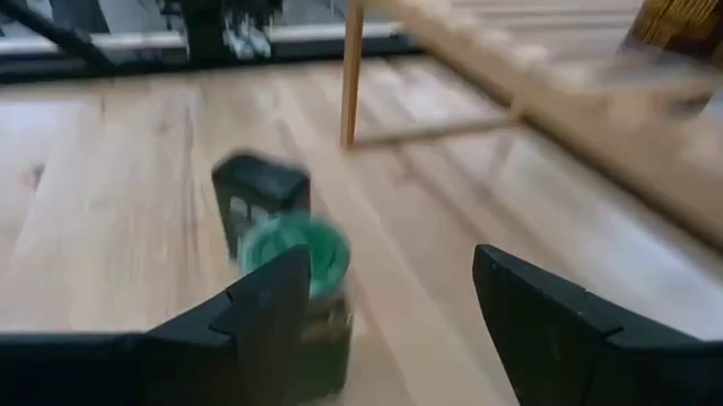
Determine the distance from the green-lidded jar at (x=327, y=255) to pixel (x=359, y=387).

10.9 centimeters

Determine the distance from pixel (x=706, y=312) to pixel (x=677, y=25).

24.1 centimeters

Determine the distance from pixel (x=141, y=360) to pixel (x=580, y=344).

6.7 centimeters

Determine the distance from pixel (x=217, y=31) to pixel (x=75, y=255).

38.1 centimeters

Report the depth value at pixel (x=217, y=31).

52.4 centimeters

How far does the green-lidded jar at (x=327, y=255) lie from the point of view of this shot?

14.6 centimeters

